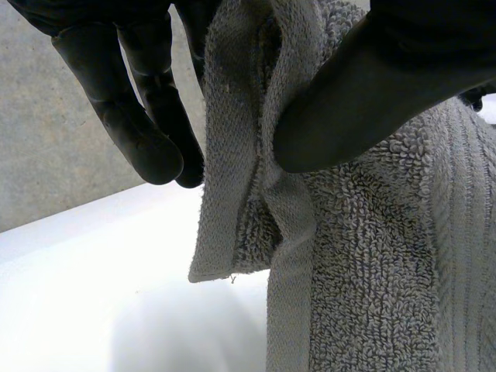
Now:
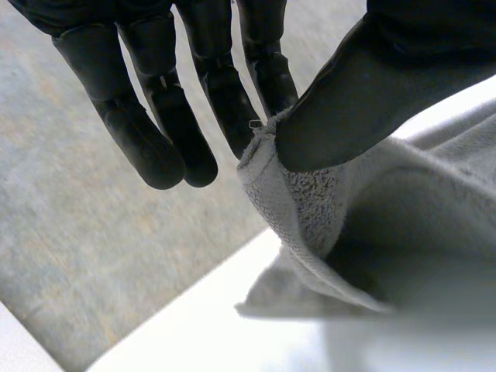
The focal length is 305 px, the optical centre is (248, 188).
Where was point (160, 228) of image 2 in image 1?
[63, 141]
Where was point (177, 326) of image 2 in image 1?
[54, 234]
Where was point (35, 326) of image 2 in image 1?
out of view
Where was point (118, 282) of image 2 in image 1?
[3, 180]
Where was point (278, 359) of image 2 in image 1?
[127, 273]
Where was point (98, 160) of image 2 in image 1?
[9, 50]
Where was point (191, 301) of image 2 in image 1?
[76, 216]
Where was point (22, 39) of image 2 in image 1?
out of view
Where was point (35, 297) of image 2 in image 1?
out of view
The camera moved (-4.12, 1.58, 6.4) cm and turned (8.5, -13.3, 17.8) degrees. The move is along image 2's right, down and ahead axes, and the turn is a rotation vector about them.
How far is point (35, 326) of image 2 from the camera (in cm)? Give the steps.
Match in image 1: out of view, so can't triangulate
Depth by eye ≈ 52.6 cm
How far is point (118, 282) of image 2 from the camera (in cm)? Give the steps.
Match in image 1: (3, 180)
Lens distortion: small
With the camera's turn undone = (3, 180) rotated by (-8.5, 13.3, -17.8) degrees = (112, 280)
Parallax in x = 112 − 118 = -6 px, too small to triangulate
Depth by eye ≈ 55.9 cm
